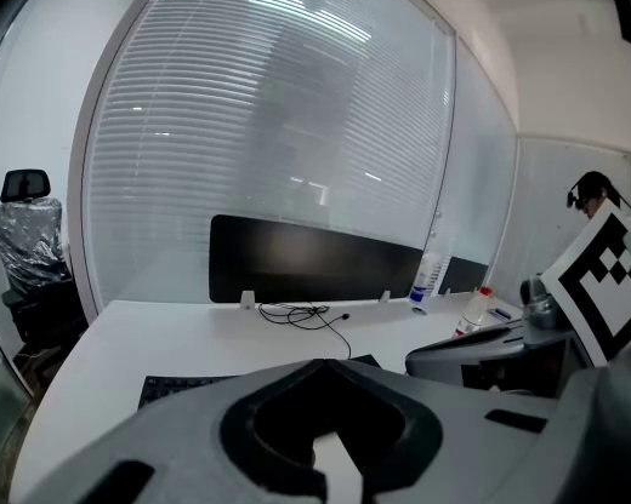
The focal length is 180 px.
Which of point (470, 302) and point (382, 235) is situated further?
point (382, 235)

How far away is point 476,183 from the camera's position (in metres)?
0.85

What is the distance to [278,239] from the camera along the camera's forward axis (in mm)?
479

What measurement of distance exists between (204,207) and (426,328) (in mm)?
798

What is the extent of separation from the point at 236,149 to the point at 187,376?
1.660ft

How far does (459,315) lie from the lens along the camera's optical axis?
28.63 inches

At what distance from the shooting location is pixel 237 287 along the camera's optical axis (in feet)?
1.54

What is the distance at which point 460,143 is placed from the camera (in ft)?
2.35

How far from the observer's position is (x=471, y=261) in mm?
1026

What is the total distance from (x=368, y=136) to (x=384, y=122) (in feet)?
0.31

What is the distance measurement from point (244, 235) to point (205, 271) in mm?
155

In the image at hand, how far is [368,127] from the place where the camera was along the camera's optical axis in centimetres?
53.5

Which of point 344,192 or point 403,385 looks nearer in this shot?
point 403,385

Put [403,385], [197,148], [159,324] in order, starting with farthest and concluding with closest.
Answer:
[197,148], [159,324], [403,385]

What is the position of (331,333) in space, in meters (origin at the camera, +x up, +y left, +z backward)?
(-0.220, -0.043, -0.458)

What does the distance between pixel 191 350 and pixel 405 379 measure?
0.40 m

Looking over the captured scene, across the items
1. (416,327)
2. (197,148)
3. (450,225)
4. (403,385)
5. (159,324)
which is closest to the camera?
(403,385)

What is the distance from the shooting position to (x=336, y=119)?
0.49m

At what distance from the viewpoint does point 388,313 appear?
0.64 meters

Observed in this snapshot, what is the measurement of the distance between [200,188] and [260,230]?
0.19 meters

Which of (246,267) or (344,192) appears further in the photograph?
(344,192)

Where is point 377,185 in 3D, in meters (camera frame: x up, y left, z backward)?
(0.233, -0.214, -0.604)

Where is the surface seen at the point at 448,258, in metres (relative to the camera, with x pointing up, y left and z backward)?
(-0.023, -0.745, -0.890)
